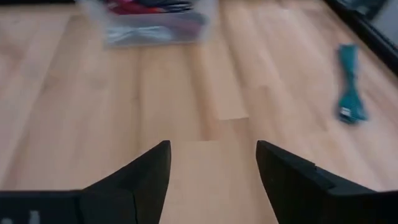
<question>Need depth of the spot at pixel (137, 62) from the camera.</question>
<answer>Maybe 31 centimetres.</answer>
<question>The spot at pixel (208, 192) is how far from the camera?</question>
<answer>Roughly 21 centimetres.</answer>
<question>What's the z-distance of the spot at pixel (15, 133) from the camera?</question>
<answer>I'd estimate 24 centimetres.</answer>
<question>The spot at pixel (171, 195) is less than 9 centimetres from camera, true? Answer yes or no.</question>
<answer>No.</answer>
